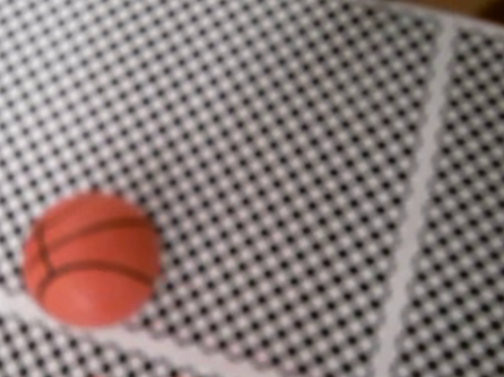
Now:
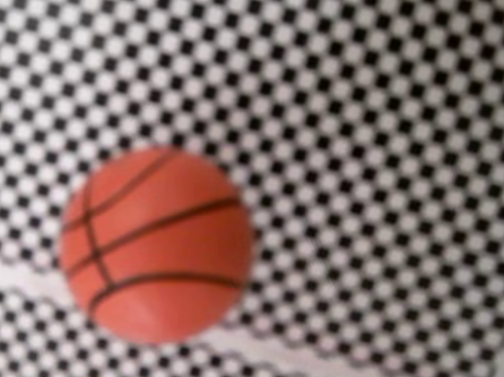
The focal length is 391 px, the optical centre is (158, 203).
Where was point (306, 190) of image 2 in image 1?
[211, 227]
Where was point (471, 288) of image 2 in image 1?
[341, 302]
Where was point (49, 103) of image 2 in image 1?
[29, 162]
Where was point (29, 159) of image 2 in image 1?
[10, 207]
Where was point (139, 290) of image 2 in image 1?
[74, 277]
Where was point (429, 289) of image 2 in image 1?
[310, 303]
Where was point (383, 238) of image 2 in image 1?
[269, 263]
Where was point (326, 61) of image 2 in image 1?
[218, 140]
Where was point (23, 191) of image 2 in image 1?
[2, 231]
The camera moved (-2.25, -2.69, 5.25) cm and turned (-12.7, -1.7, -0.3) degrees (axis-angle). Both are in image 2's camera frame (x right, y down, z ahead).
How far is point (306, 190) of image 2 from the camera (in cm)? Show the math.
Match in image 1: (211, 227)
Lens distortion: small
Corrected for the turn = (211, 227) rotated by (12.7, 1.7, 0.3) degrees = (224, 140)
Parallax in x = 224 - 306 = -82 px
Pixels from centre = 224 - 158 = 66 px
Depth = (focal length · move right - pixels from centre · move ahead) / parallax = (391 · (-2.25) - 66 · 5.25) / (-82) = (-879.75 - 346.5) / (-82) = -1226.25 / (-82) = 15.0 cm
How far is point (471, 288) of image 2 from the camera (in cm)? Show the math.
Match in image 1: (341, 302)
Lens distortion: small
Corrected for the turn = (341, 302) rotated by (12.7, 1.7, 0.3) degrees = (349, 215)
Parallax in x = 349 - 471 = -122 px
Pixels from centre = 349 - 158 = 191 px
Depth = (focal length · move right - pixels from centre · move ahead) / parallax = (391 · (-2.25) - 191 · 5.25) / (-122) = (-879.75 - 1002.75) / (-122) = -1882.5 / (-122) = 15.4 cm
